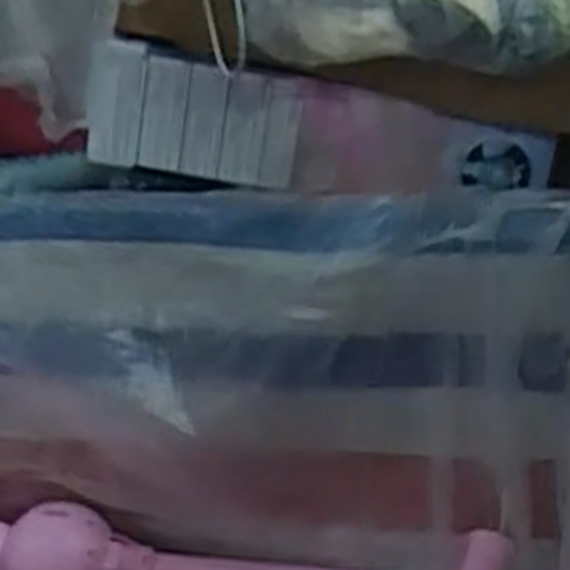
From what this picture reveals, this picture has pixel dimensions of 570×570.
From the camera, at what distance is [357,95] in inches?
31.97

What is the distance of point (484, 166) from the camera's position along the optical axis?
839 millimetres

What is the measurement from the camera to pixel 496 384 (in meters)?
0.83

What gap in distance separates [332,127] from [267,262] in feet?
0.36

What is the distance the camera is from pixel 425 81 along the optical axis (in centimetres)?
77.7

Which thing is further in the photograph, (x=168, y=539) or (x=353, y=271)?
(x=168, y=539)

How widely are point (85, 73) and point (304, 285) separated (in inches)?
8.97

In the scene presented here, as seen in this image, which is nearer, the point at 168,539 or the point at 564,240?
the point at 564,240

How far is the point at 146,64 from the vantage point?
2.757ft

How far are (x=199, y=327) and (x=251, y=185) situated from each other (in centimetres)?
11.0

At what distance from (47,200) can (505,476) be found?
0.39 m

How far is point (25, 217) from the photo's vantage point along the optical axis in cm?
83.5

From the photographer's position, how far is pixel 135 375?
803 mm

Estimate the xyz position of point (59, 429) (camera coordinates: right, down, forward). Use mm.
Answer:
(-175, 113, 900)

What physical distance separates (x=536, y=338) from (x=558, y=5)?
0.733 feet

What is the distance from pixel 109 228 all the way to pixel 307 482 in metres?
0.24

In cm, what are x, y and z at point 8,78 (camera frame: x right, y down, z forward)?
(-18.3, -13.6, 79.1)

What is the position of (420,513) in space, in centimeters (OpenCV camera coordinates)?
(10.6, 17.8, 88.0)

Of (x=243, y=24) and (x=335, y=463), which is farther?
(x=335, y=463)

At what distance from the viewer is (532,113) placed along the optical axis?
0.81 meters

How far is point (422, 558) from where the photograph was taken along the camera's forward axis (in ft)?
2.93
